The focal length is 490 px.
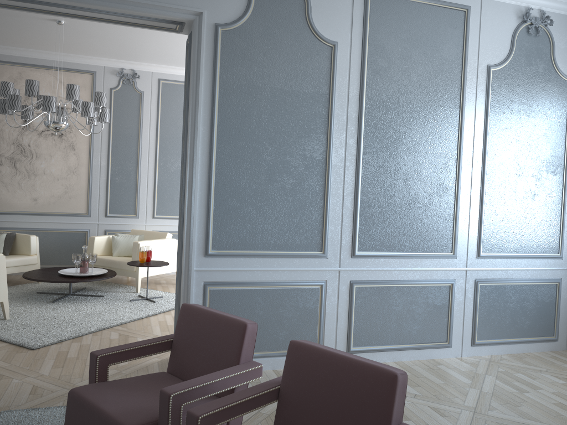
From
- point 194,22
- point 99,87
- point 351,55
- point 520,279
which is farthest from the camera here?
point 99,87

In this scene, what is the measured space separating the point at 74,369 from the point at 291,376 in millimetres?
1921

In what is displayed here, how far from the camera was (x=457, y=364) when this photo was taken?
138 inches

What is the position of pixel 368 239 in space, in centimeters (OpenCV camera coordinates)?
(59, 24, 339)

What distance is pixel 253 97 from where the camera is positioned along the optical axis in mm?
3111

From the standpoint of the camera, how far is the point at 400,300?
11.4ft

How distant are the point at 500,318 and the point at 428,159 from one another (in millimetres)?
1371

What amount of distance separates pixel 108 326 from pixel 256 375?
96.1 inches

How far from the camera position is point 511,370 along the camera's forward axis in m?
3.42

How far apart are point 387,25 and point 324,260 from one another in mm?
1672

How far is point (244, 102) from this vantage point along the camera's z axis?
10.1 feet

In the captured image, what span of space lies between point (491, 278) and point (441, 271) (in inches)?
17.8

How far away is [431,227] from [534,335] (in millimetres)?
1296

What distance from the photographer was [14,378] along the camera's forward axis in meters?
2.87

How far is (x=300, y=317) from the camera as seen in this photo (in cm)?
326

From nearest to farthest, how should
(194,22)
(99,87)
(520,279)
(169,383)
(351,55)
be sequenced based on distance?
(169,383), (194,22), (351,55), (520,279), (99,87)

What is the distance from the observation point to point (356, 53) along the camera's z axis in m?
3.31

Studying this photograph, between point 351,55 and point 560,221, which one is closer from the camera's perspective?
point 351,55

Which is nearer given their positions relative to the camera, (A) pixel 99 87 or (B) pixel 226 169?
(B) pixel 226 169

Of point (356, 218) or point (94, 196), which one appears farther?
point (94, 196)

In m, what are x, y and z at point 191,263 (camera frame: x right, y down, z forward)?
(-0.57, 0.37, 3.03)

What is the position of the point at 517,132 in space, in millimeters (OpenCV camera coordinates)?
(1788, -545, 3743)

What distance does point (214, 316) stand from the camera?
212 centimetres
